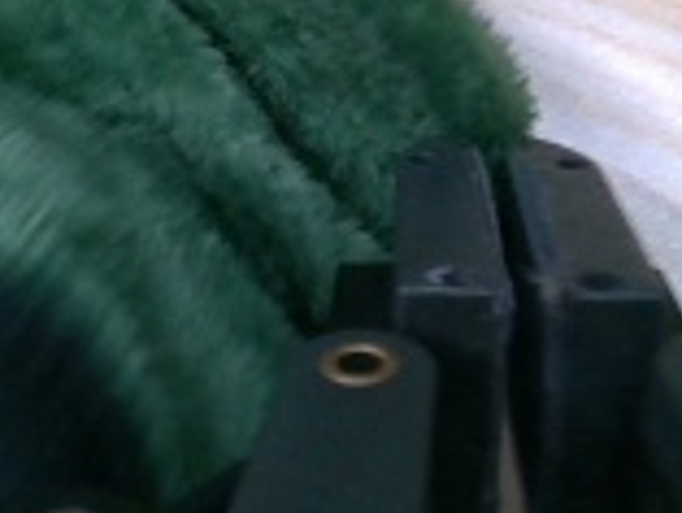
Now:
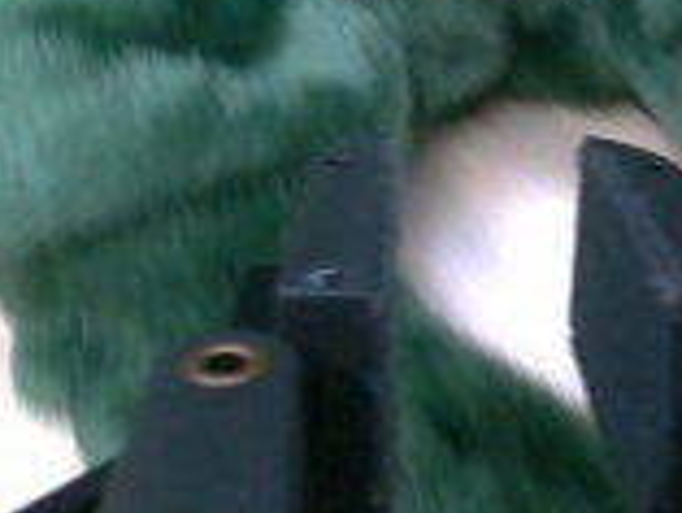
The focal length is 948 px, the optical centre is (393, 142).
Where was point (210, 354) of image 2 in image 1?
on the gripper
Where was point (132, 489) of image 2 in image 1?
on the gripper
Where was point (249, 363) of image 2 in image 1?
on the gripper
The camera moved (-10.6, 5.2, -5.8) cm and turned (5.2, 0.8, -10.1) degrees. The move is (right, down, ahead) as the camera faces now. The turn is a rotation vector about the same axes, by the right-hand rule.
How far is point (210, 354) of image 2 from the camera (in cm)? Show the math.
Match in image 1: it moves with the camera, so can't triangulate
Depth by eye ≈ 7.0 cm
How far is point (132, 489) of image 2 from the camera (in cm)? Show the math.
Match in image 1: it moves with the camera, so can't triangulate
Depth by eye ≈ 5.6 cm
